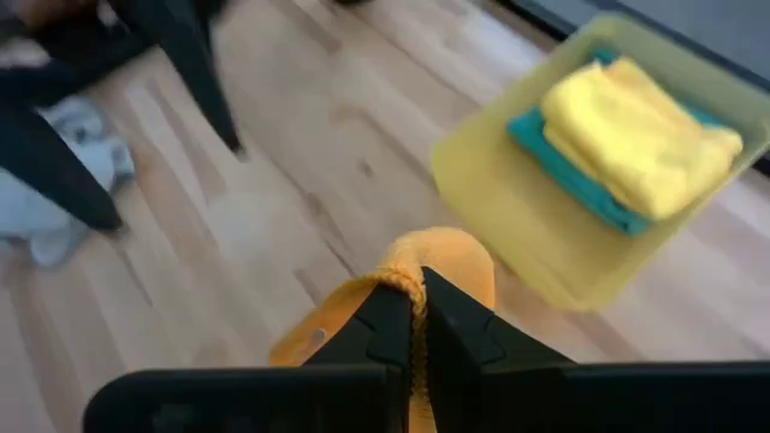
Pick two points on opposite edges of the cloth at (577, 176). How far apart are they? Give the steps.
Real size ≈ 15.7 cm
Edges: (518, 117), (635, 235)
Size in pixels = √((635 - 518)² + (235 - 117)²) = 166 px
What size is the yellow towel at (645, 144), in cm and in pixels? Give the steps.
Real size ≈ 15.4 cm
Edges: (557, 84), (709, 188)
Size in pixels = √((709 - 557)² + (188 - 84)²) = 184 px
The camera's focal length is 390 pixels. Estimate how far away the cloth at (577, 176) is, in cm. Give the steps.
Depth = focal length · real size / size in pixels = 390 · 15.7 / 166 = 36.9 cm
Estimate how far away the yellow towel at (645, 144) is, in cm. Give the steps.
Depth = focal length · real size / size in pixels = 390 · 15.4 / 184 = 32.6 cm
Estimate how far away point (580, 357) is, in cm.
32.6
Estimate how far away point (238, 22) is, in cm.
55.5
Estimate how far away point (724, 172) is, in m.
0.317
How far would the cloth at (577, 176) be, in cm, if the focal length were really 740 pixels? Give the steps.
Depth = focal length · real size / size in pixels = 740 · 15.7 / 166 = 70.0 cm
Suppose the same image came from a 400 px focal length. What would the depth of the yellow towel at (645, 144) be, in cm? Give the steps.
Depth = focal length · real size / size in pixels = 400 · 15.4 / 184 = 33.5 cm
